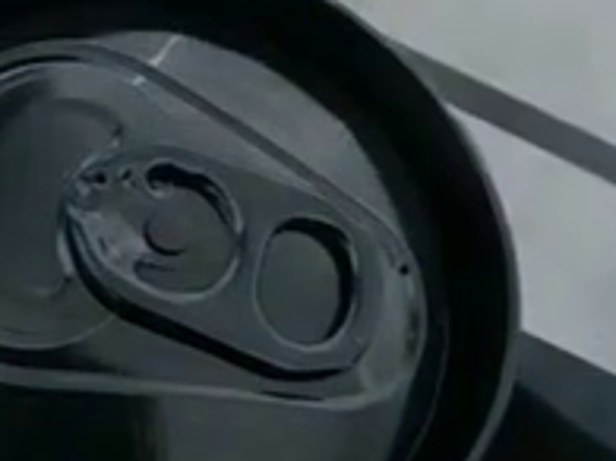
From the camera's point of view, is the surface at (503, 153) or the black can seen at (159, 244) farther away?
the surface at (503, 153)
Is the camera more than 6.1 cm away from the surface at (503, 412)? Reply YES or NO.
YES
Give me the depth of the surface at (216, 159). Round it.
9 cm
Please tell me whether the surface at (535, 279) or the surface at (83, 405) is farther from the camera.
the surface at (535, 279)
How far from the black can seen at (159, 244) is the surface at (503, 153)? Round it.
166 cm
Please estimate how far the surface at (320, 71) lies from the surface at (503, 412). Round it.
3 cm
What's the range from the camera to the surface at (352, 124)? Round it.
10 cm
